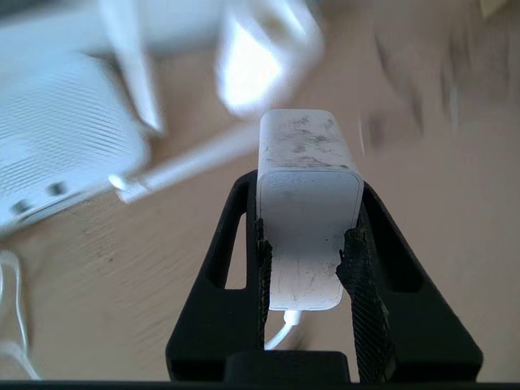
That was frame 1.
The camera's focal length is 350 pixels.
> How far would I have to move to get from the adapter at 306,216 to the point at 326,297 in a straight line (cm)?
3 centimeters
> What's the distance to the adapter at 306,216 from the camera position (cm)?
10 centimeters
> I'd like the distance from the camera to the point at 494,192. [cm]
49 centimeters
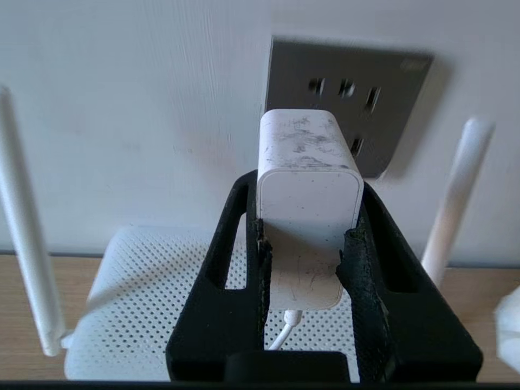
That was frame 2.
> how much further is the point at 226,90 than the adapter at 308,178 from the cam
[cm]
11 centimeters
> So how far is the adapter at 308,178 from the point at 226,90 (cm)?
13 centimeters
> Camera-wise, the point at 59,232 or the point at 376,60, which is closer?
The point at 376,60
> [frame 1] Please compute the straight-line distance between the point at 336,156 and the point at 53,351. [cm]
33 centimeters
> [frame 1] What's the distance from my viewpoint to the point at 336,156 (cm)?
10 centimeters
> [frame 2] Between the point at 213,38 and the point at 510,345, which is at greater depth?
The point at 510,345
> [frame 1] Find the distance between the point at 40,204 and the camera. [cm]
32 centimeters
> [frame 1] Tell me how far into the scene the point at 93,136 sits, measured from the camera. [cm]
34 centimeters
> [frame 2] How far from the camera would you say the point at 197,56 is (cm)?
19 centimeters
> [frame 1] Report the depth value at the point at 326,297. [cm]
12 centimeters
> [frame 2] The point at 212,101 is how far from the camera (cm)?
21 centimeters
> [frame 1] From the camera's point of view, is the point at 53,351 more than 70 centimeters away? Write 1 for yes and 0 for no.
0
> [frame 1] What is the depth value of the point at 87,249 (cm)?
34 centimeters
